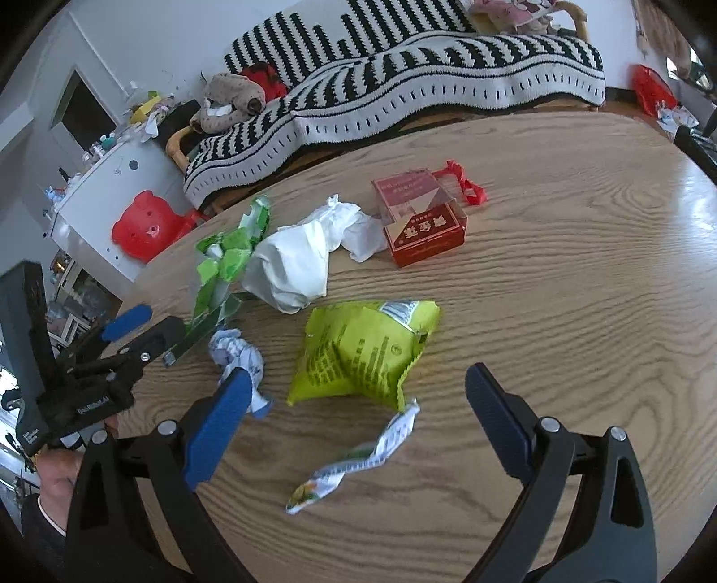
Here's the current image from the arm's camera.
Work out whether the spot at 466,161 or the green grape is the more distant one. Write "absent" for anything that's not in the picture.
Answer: absent
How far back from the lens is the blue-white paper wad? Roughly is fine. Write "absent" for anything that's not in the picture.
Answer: 8 inches.
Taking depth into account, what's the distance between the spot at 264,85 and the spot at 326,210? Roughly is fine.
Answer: 45 inches.
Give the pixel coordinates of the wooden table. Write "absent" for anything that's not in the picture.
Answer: 560,314
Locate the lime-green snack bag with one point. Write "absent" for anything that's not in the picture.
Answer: 363,354
